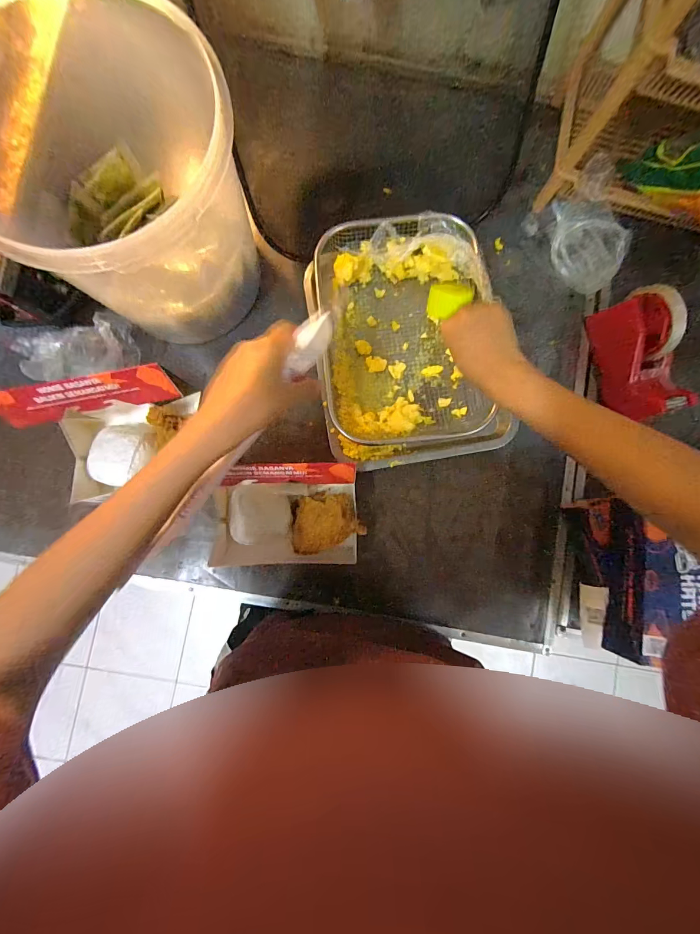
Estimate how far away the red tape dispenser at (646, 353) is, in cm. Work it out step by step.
Opposite edges: (634, 291), (659, 417)
Real size ≈ 16.6 cm
Size in the image = √((659 − 634)² + (417 − 291)²) = 128 px
Focal length ≈ 370 px
Depth = focal length × real size ÷ size in the image = 370 × 16.6 ÷ 128 = 48.0 cm
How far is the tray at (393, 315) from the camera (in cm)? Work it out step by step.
Opposite edges: (403, 216), (403, 446)
Real size ≈ 30.8 cm
Size in the image = 446 − 216 = 230 px
Depth = focal length × real size ÷ size in the image = 370 × 30.8 ÷ 230 = 49.5 cm
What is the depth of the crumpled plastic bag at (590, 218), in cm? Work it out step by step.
Opposite edges: (604, 154), (586, 297)
Real size ≈ 20.0 cm
Size in the image = √((604 − 586)² + (297 − 154)²) = 144 px
Depth = focal length × real size ÷ size in the image = 370 × 20.0 ÷ 144 = 51.4 cm
